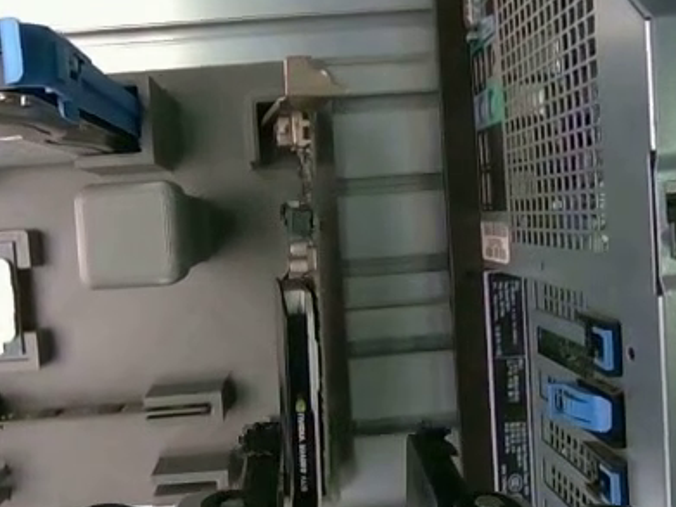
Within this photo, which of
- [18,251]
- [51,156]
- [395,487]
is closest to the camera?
[51,156]

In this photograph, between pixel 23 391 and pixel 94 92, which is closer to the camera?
pixel 94 92

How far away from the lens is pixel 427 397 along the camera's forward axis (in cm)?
34.0

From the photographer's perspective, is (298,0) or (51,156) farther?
(298,0)

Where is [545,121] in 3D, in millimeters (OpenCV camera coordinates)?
(71, -45, 234)

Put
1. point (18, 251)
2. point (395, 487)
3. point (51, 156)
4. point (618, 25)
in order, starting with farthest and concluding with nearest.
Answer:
point (395, 487) → point (18, 251) → point (51, 156) → point (618, 25)

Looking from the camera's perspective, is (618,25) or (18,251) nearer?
(618,25)

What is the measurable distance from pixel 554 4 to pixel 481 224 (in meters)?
0.119

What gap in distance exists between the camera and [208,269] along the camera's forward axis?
1.067 ft

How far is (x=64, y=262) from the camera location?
31.9 cm

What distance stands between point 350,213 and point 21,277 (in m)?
0.160

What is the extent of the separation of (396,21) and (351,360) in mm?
166

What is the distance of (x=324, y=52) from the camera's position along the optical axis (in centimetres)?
32.8

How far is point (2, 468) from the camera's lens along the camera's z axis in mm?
320

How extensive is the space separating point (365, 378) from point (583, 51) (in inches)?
7.53

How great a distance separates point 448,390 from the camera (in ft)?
1.114

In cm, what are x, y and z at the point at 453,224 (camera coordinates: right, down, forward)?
(5.4, -1.4, 32.0)

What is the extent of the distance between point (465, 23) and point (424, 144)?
5.8 cm

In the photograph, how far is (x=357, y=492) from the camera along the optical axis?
1.117 feet

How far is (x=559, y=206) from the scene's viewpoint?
231mm

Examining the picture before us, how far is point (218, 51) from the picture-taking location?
325 millimetres

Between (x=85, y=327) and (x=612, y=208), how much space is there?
24.2cm

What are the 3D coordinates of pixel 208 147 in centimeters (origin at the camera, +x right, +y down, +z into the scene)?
(-6.2, -5.0, 32.3)
